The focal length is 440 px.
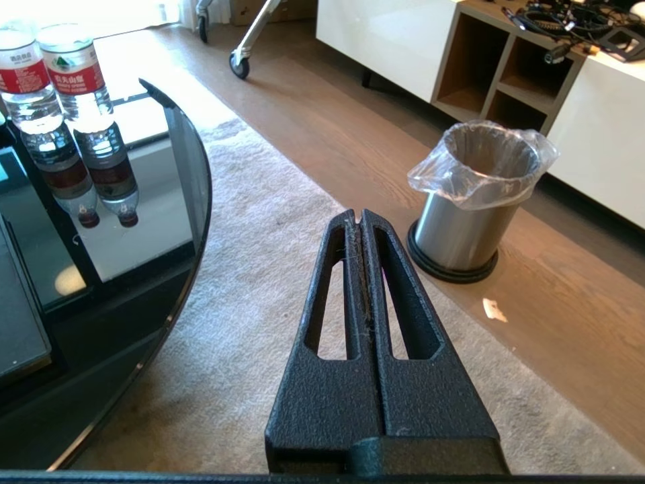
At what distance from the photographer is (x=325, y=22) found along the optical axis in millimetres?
1663

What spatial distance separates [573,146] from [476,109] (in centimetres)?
33.6

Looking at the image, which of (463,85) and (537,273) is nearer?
(537,273)

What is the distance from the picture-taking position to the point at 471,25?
126.4 centimetres

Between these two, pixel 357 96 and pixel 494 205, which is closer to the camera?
pixel 494 205

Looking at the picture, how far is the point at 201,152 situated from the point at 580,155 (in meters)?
0.954

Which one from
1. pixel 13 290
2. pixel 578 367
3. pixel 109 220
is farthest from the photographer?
pixel 578 367

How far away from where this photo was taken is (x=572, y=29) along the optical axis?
103.8cm

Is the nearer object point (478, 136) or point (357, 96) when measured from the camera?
point (478, 136)

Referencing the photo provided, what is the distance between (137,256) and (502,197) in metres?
0.664

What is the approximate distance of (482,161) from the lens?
1002 millimetres

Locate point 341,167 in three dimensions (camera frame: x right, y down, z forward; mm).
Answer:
(54, -220, 1334)

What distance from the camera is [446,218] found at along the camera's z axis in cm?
96.6

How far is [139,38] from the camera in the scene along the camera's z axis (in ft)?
6.083

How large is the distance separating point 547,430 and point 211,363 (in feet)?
2.109

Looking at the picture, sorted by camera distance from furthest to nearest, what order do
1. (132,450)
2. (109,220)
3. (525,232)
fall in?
(525,232) > (132,450) > (109,220)

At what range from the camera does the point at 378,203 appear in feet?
4.038

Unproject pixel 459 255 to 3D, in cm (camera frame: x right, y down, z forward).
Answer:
(31.0, 3.2, 101.0)

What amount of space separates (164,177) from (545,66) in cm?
112.6

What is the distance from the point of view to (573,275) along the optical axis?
1088mm

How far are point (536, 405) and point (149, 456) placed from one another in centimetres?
71.2

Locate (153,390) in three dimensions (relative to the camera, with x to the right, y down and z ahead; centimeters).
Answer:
(-31.4, 27.6, 81.1)

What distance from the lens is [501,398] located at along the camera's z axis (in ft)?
2.787
